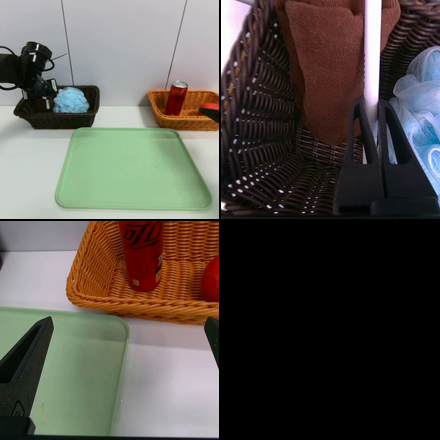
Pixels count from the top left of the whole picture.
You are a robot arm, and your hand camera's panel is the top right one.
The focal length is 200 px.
the dark basket at 252,121 depth beyond the slim white pen at 372,61 = 5 cm.
farthest of point 421,153 and point 333,164 = Point 333,164.
range to point 321,202 = 16 cm.
range to the towel at 325,73 = 13 cm.
camera range to point 285,63 = 17 cm.
point 299,35 depth (from camera) = 13 cm.
